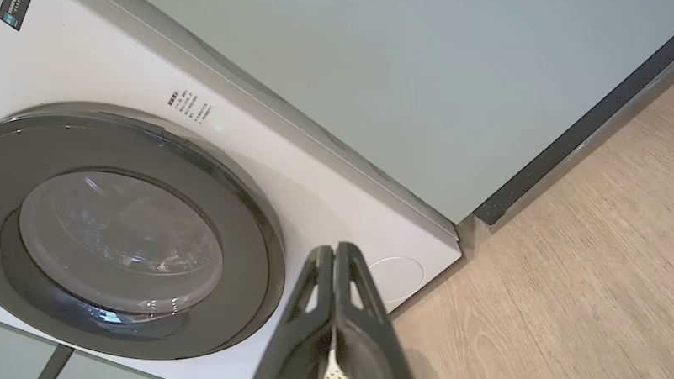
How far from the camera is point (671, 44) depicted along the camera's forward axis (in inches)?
21.07

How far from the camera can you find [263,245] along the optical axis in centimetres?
59.7

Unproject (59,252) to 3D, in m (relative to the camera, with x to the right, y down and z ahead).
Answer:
(-0.450, 0.103, 0.653)

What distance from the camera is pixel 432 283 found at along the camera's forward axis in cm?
75.7

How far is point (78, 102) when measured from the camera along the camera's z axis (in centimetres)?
49.1

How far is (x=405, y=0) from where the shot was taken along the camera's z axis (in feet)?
1.539

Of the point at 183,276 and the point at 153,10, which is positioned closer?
the point at 153,10

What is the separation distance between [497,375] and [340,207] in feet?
1.048

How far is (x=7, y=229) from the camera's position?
0.585 metres

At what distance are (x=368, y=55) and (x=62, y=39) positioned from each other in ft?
1.154

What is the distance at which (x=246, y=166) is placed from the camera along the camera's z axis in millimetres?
561

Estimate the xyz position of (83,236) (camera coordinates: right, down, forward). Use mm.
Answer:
(-397, 74, 634)

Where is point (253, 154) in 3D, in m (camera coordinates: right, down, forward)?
(-0.111, -0.047, 0.551)

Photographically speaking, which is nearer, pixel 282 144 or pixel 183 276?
pixel 282 144

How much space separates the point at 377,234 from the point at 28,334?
2.187ft

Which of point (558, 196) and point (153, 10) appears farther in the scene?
point (558, 196)

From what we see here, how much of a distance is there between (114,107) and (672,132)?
73.3 centimetres

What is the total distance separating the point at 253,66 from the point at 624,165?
0.529m

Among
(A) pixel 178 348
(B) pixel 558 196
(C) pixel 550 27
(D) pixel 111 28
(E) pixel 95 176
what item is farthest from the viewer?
(A) pixel 178 348

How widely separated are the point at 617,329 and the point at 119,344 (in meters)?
0.760

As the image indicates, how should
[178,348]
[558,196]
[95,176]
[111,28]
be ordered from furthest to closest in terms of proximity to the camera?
[178,348]
[558,196]
[95,176]
[111,28]

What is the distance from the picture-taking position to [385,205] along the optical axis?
0.621 m

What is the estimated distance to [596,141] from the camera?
64.0 centimetres
